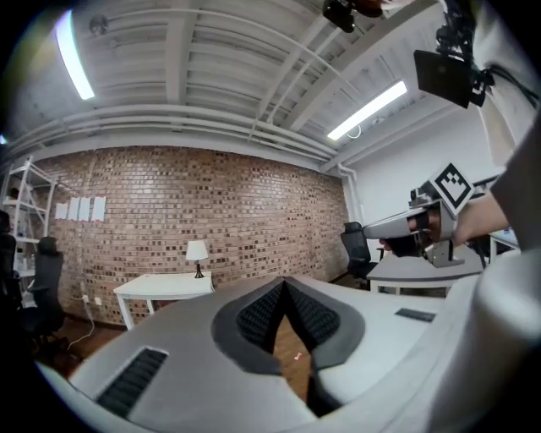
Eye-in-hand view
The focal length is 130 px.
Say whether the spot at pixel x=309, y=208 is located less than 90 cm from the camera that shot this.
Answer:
No
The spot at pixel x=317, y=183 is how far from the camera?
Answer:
~242.3 cm
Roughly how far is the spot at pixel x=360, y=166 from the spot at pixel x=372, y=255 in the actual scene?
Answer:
~191.9 cm
